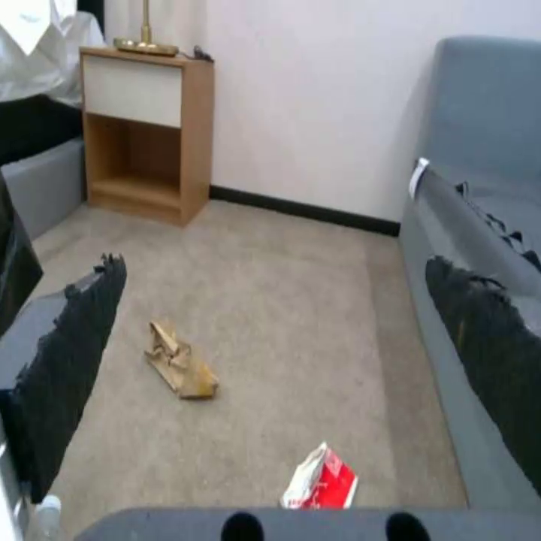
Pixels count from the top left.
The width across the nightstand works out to 49.5 cm.
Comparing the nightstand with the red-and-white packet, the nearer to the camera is the red-and-white packet.
